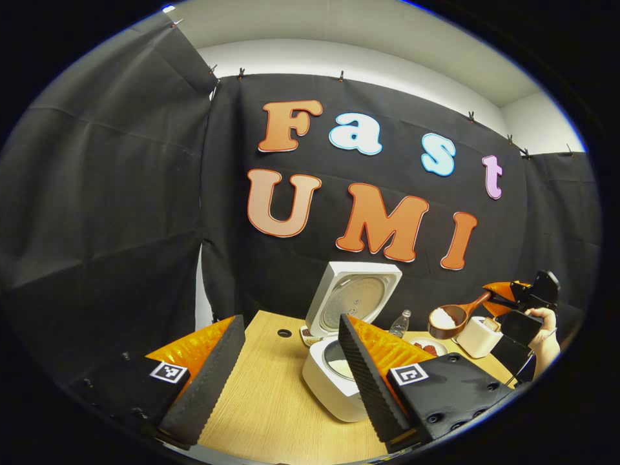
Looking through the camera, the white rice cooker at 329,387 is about 32.2 centimeters away.
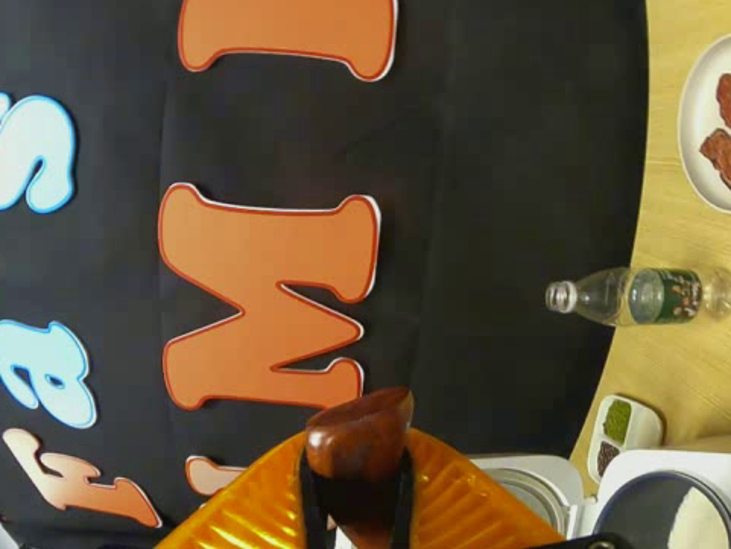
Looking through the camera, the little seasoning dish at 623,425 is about 61.6 centimeters away.
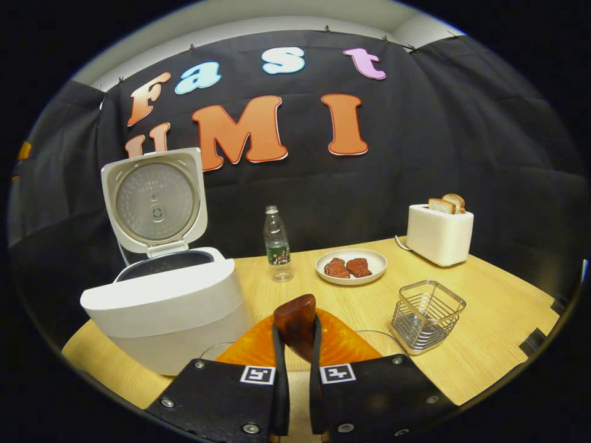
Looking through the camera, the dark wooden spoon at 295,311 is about 10.6 centimeters away.
